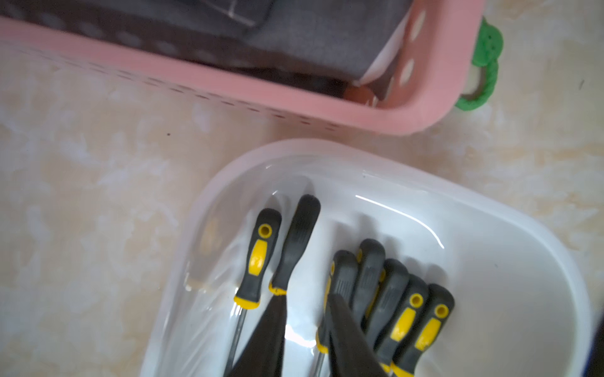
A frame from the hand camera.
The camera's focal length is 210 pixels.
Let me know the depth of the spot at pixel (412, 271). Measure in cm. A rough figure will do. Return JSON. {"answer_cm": 15}
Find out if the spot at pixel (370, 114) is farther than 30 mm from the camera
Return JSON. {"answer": true}
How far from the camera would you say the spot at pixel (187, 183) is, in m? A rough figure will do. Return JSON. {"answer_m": 0.14}
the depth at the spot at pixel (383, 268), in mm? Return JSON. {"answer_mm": 135}
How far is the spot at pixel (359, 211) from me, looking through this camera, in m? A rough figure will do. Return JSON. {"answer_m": 0.14}
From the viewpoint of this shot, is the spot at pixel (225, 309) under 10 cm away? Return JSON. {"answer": false}
